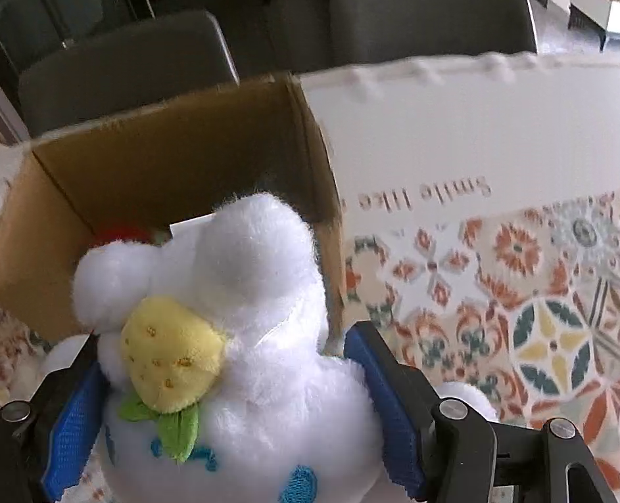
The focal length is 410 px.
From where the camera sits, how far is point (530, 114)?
455mm

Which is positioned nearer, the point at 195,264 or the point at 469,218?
the point at 195,264

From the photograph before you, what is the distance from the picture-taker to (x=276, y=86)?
281mm

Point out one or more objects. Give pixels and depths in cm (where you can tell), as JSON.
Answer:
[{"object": "box", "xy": [174, 159], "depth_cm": 31.7}, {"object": "white plush toy", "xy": [246, 402], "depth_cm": 8.1}, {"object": "patterned tablecloth", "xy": [588, 337]}]

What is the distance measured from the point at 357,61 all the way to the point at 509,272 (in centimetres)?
39.8

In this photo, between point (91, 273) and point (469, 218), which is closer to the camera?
point (91, 273)

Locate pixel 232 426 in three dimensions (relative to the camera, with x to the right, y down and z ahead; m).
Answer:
(-0.015, 0.037, 0.078)

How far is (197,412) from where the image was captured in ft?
0.26

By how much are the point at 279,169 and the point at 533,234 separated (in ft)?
0.84

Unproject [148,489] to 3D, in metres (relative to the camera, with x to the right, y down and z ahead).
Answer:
(-0.035, 0.058, 0.079)

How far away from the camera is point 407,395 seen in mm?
87

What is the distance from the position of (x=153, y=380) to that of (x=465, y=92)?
0.54m

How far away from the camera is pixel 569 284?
0.32m

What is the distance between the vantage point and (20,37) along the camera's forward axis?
1.13 m

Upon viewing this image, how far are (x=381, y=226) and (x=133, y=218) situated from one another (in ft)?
0.78

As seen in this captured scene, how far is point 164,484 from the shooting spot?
0.08m

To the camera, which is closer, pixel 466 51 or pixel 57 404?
pixel 57 404

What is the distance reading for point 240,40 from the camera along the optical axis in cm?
204.3
